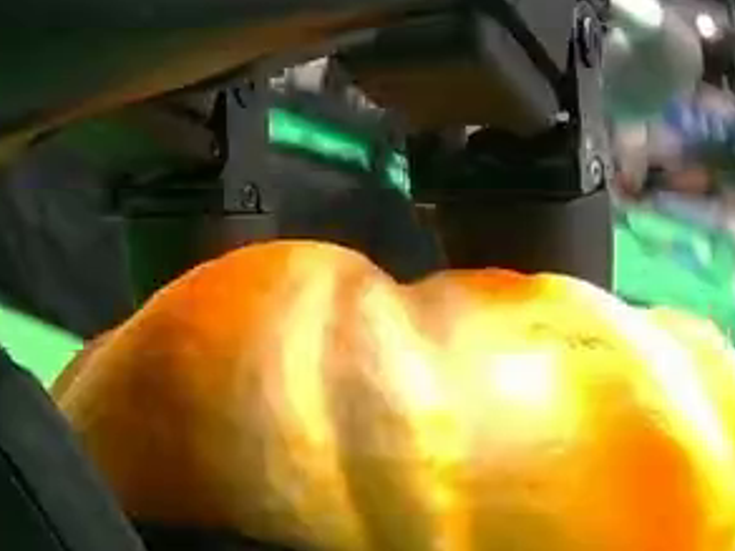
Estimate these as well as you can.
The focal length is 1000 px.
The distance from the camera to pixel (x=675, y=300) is 93.1 cm.
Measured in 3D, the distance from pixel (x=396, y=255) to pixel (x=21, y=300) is 41.7 cm.
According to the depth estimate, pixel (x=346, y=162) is 98.0 cm from the camera.
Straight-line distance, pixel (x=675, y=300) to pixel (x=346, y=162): 34.7 cm.
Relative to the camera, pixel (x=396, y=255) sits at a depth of 97.8 cm.
